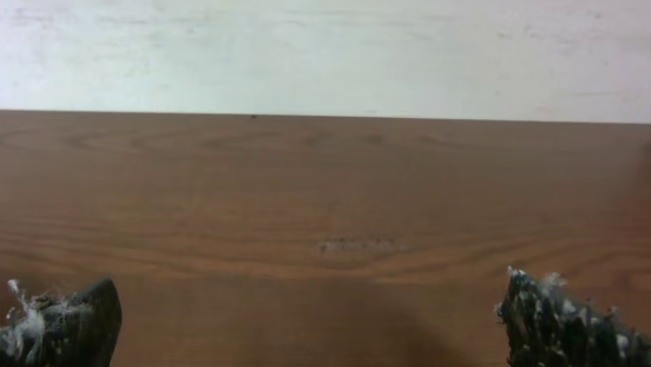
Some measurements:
Which of these two is further from the camera: the point at 162,281, the point at 382,78?

The point at 382,78

What's the front-to-back distance from the point at 340,230 to the point at 597,153, relative to the camera, in m?

0.168 meters

What's the camera depth reading for the point at 81,172, in m?

0.450 meters

how far away is the point at 194,123 from the camera in this shot
(Unit: m)

0.581 meters

what is distance of the point at 322,280 to the camera
(Unit: m)

0.329 meters

